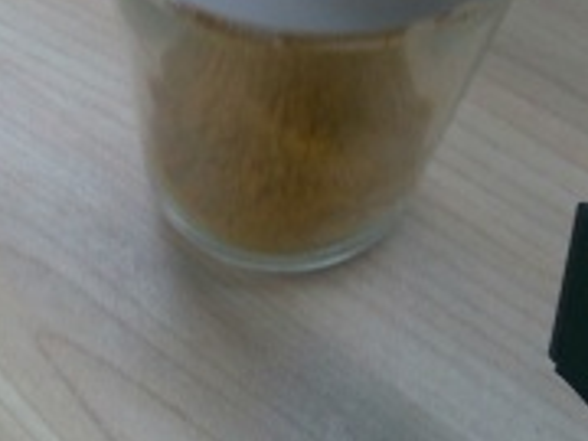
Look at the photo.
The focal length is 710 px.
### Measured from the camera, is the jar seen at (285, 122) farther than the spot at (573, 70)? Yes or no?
No

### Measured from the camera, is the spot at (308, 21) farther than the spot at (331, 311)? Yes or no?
No

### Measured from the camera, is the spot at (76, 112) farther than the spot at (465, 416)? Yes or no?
Yes

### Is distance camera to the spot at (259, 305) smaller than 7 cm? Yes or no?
No

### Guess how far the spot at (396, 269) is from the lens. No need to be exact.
14 cm

